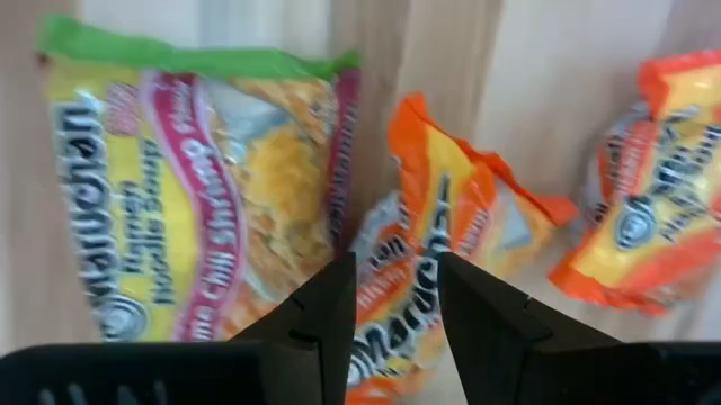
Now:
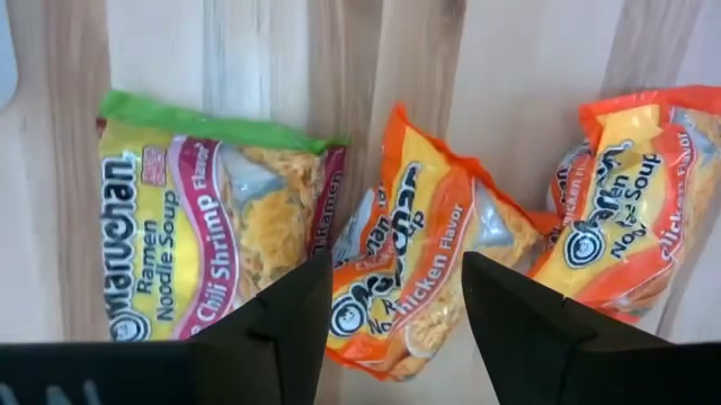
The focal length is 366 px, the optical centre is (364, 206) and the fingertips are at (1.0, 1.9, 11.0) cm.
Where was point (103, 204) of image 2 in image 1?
[62, 164]
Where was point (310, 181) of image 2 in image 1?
[321, 112]
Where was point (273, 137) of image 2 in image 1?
[268, 65]
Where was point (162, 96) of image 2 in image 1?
[128, 23]
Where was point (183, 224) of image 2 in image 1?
[168, 180]
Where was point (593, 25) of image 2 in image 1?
out of view
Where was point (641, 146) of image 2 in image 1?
[701, 115]
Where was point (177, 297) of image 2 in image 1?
[174, 274]
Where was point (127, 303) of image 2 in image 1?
[113, 287]
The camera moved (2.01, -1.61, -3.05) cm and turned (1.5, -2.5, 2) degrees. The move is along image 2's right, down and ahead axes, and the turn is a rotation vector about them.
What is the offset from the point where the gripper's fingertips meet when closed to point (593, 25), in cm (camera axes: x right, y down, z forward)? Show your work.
Same point in image 1: out of view, so can't triangulate
Depth by eye ≈ 19.7 cm
Right of the camera ≈ 12.5 cm
Down from the camera ≈ -9.9 cm
Offset = (right, down, depth) - fingertips = (12.5, -9.9, 19.7) - (1.0, 1.9, 11.0) = (11.5, -11.8, 8.7) cm
Would the fingertips close on that exact spot? no
